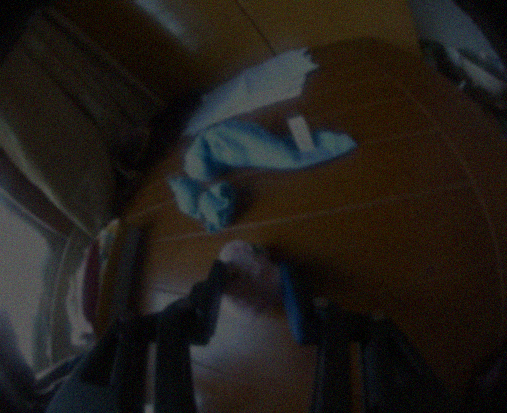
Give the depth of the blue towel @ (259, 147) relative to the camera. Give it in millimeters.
roughly 175 mm
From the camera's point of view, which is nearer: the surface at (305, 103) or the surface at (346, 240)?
the surface at (346, 240)
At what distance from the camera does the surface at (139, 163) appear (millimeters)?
roughly 439 mm
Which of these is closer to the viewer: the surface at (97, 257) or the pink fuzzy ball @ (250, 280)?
the pink fuzzy ball @ (250, 280)
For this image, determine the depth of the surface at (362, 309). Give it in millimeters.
roughly 96 mm
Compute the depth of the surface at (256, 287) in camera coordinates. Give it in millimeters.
roughly 105 mm
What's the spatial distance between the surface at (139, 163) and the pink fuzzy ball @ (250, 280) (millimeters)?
roughly 475 mm
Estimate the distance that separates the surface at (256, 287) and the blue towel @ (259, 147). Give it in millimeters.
roughly 125 mm
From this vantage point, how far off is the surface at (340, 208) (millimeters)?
roughly 137 mm
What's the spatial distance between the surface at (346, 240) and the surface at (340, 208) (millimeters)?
roughly 27 mm
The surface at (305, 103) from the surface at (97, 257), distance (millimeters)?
roughly 375 mm
